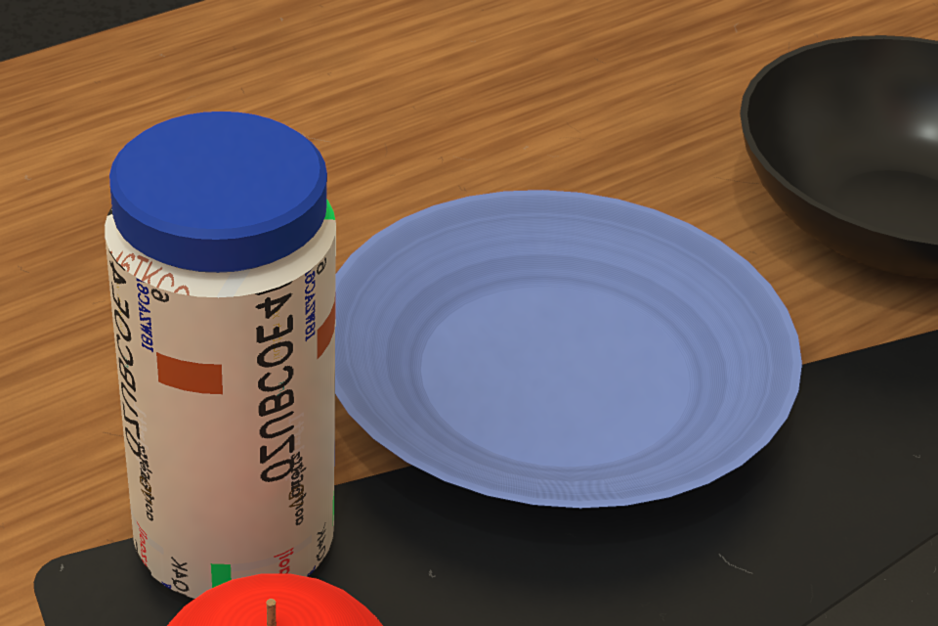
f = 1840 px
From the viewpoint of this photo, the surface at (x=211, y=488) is 55.2 cm away.
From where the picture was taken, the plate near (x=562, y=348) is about 69.1 cm away.
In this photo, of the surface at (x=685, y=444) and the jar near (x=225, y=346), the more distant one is the surface at (x=685, y=444).
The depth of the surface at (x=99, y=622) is 58.3 cm.
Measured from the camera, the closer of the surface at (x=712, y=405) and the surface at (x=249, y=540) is the surface at (x=249, y=540).
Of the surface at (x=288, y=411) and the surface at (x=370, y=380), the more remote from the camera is the surface at (x=370, y=380).
